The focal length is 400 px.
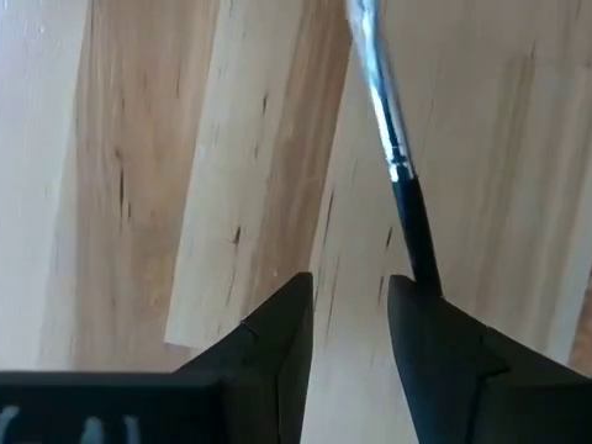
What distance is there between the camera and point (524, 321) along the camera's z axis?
12.2 cm

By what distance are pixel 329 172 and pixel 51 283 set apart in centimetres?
10.4

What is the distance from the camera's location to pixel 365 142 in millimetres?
127

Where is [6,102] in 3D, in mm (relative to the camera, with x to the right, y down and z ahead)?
(-99, -41, 142)

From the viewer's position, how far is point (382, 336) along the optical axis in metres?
0.128

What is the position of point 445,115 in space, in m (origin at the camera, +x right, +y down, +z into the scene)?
(0.047, -0.034, 0.123)

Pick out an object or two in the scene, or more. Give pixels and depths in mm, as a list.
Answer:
- brush (398, 174): 125 mm

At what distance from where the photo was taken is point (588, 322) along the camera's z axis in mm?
120

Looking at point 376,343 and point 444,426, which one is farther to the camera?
point 376,343

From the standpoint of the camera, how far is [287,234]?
0.131m

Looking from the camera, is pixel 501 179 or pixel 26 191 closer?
pixel 501 179

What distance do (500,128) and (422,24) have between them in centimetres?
4.1

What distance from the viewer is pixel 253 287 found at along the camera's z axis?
13.3 centimetres

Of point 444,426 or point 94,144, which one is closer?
point 444,426

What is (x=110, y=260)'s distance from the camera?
0.458ft

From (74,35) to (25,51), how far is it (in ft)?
0.060

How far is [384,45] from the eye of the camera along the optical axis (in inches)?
4.90

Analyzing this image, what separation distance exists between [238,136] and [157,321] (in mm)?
68
